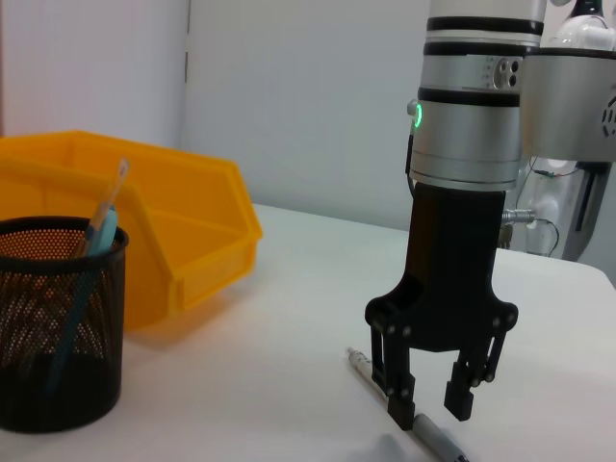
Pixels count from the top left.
- Need the closer of the spot at (478, 199) and the spot at (192, 155) to the camera.
- the spot at (478, 199)
- Need the closer of the spot at (305, 272) and the spot at (400, 165) to the camera.
- the spot at (305, 272)
- Need the closer of the spot at (262, 92) and the spot at (574, 320) to the camera.
- the spot at (574, 320)
- Can you tell how far the spot at (69, 30) is from the camera? Measure in cm.
- 59.1 cm
